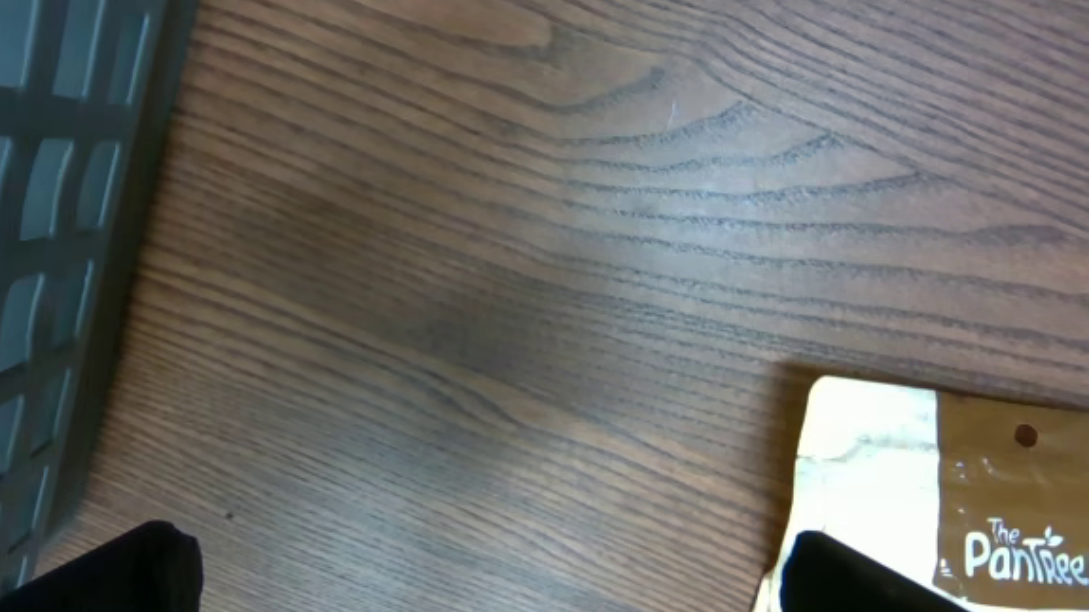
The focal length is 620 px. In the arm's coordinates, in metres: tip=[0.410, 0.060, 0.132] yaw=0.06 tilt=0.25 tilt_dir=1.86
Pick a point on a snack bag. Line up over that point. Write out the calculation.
Snack bag: pixel (944, 478)
Spot straight below the gripper: (505, 353)
Error right in the image ≈ 0.143 m
Error up in the image ≈ -0.031 m
Image right, in the arm's axes = (cos(yaw), sin(yaw)) = (cos(0.06), sin(0.06)) = (0.998, 0.060)
Image up, in the arm's axes = (-sin(yaw), cos(yaw)) = (-0.060, 0.998)
Move = error right × image right + error up × image up = 0.143 × (0.998, 0.060) + (-0.031) × (-0.060, 0.998) = (0.145, -0.022) m
New position = tip + move = (0.410, 0.060) + (0.145, -0.022) = (0.555, 0.038) m
Distance to move = √(0.145² + (-0.022)²) = 0.147 m
Lined up already (within 0.02 m)? 0.147 ≥ 0.02, so no
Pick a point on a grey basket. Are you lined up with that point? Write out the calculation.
Grey basket: pixel (25, 82)
Spot straight below the gripper: (505, 353)
Error right in the image ≈ -0.101 m
Error up in the image ≈ 0.078 m
Image right, in the arm's axes = (cos(yaw), sin(yaw)) = (cos(0.06), sin(0.06)) = (0.998, 0.060)
Image up, in the arm's axes = (-sin(yaw), cos(yaw)) = (-0.060, 0.998)
Move = error right × image right + error up × image up = -0.101 × (0.998, 0.060) + 0.078 × (-0.060, 0.998) = (-0.105, 0.072) m
New position = tip + move = (0.410, 0.060) + (-0.105, 0.072) = (0.305, 0.132) m
Distance to move = √((-0.105)² + 0.072²) = 0.127 m
Lined up (within 0.02 m)? 0.127 ≥ 0.02, so no
